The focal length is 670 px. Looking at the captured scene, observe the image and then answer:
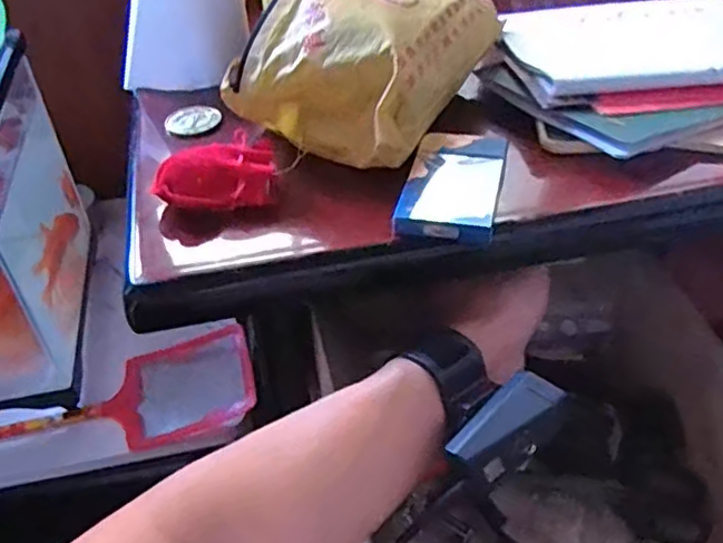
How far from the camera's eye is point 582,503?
462mm

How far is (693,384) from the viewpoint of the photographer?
1.545 ft

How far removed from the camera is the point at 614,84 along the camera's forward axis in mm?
475

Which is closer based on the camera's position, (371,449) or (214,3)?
(371,449)

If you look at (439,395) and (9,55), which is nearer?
(439,395)

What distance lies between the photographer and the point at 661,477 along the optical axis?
1.552 ft

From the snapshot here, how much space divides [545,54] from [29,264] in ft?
1.824

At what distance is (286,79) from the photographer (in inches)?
16.96

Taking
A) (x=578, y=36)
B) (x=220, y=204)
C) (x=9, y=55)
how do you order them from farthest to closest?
(x=9, y=55)
(x=578, y=36)
(x=220, y=204)

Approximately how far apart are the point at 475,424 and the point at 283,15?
289 millimetres

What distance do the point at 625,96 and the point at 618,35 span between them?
4.36 inches

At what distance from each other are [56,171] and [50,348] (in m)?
0.277

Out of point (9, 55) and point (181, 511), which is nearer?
point (181, 511)

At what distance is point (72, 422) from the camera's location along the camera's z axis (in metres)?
0.719

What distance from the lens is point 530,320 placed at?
42.6 cm

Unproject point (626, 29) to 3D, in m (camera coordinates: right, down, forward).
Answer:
(0.205, -0.187, 0.553)

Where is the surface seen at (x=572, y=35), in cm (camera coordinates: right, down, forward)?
(16.3, -18.3, 54.9)

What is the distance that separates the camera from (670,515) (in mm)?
456

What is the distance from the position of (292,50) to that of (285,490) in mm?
276

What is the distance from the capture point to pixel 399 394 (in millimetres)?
349

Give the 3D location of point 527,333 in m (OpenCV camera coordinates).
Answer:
(0.103, 0.040, 0.424)

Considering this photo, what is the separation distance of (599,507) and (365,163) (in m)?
0.284

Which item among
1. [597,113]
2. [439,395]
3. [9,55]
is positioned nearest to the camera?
[439,395]
